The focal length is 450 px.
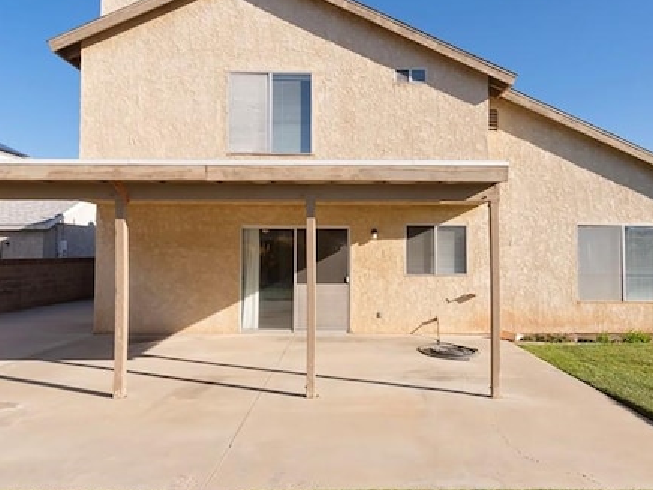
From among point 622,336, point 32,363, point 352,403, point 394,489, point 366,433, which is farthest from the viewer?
point 622,336

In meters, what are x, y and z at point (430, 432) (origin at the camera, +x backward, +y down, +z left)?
(-4.84, 1.99, -1.12)

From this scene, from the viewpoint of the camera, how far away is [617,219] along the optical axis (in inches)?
382

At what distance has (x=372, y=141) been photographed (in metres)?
9.79

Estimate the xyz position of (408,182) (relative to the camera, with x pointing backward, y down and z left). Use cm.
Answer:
(-575, -82, -106)

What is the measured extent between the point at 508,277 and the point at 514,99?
4.01 m

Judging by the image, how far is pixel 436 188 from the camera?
650 cm

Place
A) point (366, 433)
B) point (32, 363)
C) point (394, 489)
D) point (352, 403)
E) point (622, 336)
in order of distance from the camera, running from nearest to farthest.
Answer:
1. point (394, 489)
2. point (366, 433)
3. point (352, 403)
4. point (32, 363)
5. point (622, 336)

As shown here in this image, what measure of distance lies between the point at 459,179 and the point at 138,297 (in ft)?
25.5

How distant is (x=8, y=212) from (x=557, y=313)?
2078 centimetres

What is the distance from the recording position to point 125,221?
625 centimetres

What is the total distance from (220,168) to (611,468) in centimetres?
527

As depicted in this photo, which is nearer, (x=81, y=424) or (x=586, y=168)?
(x=81, y=424)

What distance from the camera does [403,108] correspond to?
9.76 m

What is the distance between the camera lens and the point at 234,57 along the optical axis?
990 cm

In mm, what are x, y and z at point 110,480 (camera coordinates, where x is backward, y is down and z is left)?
(-3974, 1950, 1789)

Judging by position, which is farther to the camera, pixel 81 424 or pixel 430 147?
pixel 430 147

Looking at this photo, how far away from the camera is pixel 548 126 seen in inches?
390

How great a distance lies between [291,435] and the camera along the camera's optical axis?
4803 mm

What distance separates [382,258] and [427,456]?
19.8 feet

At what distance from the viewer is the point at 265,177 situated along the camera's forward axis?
5.80 m

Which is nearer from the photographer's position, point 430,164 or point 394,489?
point 394,489

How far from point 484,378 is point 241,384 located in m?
3.63
